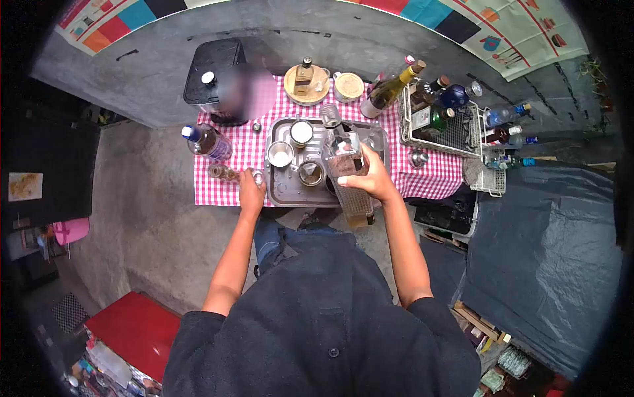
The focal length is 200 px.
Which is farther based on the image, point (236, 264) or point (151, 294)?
point (151, 294)

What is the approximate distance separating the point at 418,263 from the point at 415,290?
0.056 metres

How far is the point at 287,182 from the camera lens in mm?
680

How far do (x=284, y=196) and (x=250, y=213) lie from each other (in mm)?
179

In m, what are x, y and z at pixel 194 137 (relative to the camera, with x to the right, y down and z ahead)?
(-0.287, -0.145, 0.397)

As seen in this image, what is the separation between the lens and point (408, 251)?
375 millimetres

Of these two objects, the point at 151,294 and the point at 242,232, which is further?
the point at 151,294

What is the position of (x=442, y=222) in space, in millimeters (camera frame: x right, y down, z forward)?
(839, 157, 1176)

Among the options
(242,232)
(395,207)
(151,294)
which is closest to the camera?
(395,207)

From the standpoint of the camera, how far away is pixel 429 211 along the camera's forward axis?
1.250m

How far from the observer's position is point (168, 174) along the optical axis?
1246 mm

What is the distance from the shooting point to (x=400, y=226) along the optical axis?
375 mm

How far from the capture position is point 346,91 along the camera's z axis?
61.5 cm

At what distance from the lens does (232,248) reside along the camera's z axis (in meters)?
0.443

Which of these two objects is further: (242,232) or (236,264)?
(242,232)

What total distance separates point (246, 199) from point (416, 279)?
0.464m

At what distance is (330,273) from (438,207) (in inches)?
44.07

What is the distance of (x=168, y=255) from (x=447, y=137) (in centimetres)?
197.3

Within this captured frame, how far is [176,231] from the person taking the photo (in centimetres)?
126.2

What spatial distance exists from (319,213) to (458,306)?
3.866ft

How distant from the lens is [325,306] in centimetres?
23.7

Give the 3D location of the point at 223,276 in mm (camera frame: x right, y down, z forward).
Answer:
(-204, 166, 383)

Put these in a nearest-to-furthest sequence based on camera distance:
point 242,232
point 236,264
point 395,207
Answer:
point 395,207 → point 236,264 → point 242,232
